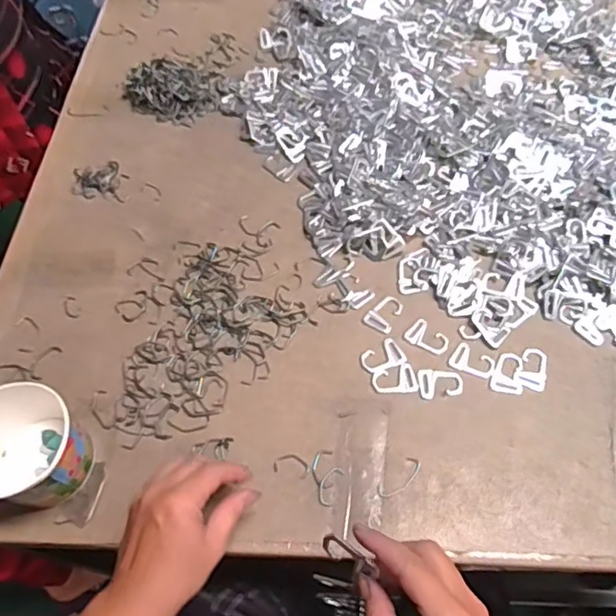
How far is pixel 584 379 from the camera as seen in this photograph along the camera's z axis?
524 millimetres

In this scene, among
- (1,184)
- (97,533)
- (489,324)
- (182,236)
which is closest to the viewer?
(97,533)

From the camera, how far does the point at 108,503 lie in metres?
0.500

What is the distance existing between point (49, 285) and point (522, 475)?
0.513m

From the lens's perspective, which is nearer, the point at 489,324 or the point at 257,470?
the point at 257,470

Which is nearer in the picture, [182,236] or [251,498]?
[251,498]

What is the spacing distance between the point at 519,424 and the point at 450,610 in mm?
246

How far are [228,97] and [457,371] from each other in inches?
18.14

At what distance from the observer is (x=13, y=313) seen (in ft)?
1.984

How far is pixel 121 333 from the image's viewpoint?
0.585 meters

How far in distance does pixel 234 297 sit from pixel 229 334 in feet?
0.143

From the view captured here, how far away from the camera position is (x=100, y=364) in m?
0.567

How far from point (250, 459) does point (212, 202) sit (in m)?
0.307

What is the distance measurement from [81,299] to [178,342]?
12.1 centimetres

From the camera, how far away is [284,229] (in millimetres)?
639

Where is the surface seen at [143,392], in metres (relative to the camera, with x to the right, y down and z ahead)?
(-0.156, 0.081, 0.551)

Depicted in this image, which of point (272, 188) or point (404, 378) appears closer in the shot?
point (404, 378)

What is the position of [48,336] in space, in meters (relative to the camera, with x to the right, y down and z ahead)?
(-0.260, 0.030, 0.590)

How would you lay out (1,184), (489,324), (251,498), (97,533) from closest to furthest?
(251,498), (97,533), (489,324), (1,184)

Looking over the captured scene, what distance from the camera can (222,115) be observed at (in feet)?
2.430

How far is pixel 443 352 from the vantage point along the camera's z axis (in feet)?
1.804

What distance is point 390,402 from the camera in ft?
1.727

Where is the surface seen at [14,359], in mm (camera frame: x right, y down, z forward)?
(-286, 51, 575)
